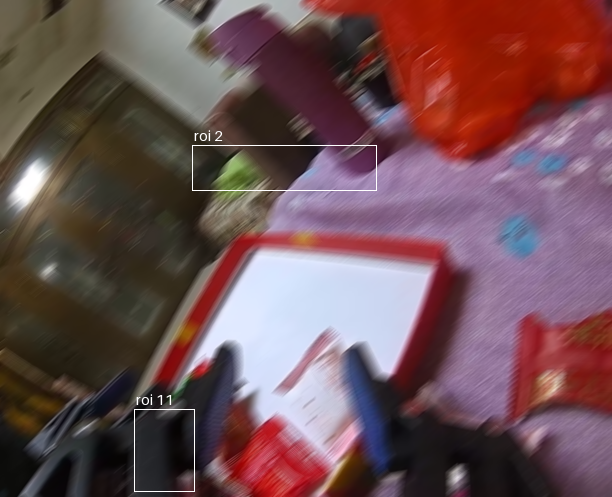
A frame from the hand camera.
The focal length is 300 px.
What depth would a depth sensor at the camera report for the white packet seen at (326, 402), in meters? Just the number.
0.16
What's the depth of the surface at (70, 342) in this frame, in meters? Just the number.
2.20
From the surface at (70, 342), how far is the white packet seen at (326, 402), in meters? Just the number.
3.25
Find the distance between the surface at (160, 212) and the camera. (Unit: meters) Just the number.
2.85
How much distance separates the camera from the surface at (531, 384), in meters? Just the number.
0.09
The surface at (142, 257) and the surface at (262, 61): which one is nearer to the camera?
surface at (262, 61)
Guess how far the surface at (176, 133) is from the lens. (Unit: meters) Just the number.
2.93
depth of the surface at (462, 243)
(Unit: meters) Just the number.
0.18
